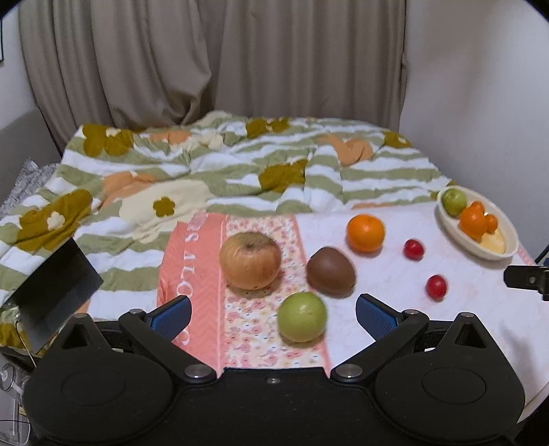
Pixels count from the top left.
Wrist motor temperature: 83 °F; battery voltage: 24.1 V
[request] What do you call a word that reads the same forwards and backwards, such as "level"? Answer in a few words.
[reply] A palindrome
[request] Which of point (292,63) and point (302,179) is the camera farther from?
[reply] point (292,63)
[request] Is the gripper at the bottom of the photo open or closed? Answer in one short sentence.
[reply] The gripper is open.
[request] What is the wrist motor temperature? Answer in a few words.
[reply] 83 °F
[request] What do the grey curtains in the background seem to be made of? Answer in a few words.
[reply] Fabric
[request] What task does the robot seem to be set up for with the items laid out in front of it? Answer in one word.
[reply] Picking
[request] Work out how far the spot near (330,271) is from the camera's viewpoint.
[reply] 291 millimetres
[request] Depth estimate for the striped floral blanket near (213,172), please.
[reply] 850 millimetres
